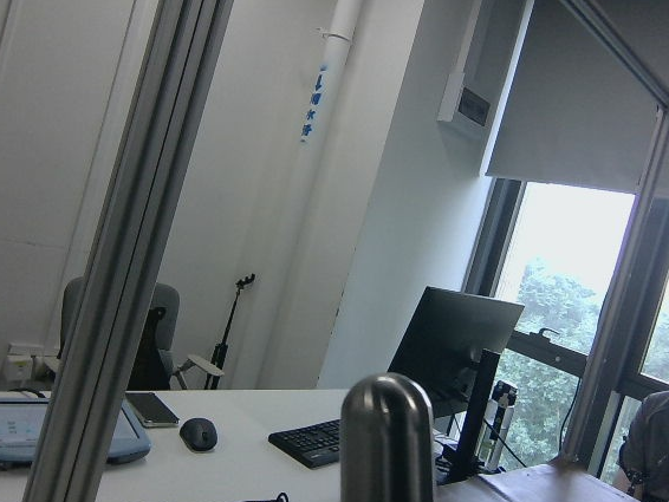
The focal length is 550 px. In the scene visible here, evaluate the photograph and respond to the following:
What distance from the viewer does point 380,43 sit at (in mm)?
2588

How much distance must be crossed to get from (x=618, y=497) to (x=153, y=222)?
1.197 m

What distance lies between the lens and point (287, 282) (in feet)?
9.096

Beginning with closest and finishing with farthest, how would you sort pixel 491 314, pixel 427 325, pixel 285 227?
pixel 427 325, pixel 491 314, pixel 285 227

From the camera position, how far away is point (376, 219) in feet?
8.379

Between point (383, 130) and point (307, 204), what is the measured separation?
54.1cm

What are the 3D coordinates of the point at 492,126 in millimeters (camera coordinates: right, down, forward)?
(858, -675, 2965)

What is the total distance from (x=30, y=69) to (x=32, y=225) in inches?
24.50

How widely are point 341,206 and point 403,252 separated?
40.3 cm

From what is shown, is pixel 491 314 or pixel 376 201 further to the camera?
pixel 376 201

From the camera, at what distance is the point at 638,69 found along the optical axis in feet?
3.845

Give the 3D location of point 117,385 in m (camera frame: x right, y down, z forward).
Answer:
(-0.216, 0.134, 0.553)

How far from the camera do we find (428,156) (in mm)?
2706

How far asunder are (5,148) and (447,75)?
196.1cm

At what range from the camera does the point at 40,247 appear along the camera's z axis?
2339 millimetres

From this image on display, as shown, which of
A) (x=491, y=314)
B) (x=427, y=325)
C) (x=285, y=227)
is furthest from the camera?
(x=285, y=227)

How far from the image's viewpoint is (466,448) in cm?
125.0

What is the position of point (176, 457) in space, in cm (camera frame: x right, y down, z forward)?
(-30.7, 40.4, 108.2)

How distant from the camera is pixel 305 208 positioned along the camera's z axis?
2748 millimetres

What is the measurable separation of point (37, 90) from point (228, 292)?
1308 mm

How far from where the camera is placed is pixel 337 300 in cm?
253.2

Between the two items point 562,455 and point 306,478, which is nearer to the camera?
point 306,478

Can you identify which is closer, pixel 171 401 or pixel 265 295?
pixel 171 401
